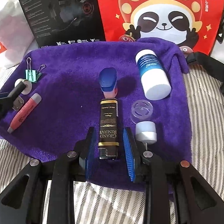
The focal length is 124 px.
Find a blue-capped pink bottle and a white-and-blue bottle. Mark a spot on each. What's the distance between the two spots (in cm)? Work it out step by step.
Blue-capped pink bottle: pixel (108, 83), depth ≈ 15.0 cm
White-and-blue bottle: pixel (152, 77), depth ≈ 14.5 cm
Gap in the image plane ≈ 5.5 cm
Depth gap = 15.0 - 14.5 = 0.5 cm
Distance = sqrt(gap in the image plane^2 + depth gap^2) = sqrt(5.5^2 + 0.5^2) = 5.5 cm
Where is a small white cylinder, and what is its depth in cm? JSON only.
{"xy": [145, 131], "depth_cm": 12.0}
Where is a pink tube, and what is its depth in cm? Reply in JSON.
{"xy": [25, 112], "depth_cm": 17.1}
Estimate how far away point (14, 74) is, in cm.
21.7
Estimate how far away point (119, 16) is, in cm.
18.4
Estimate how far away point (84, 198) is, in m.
0.105
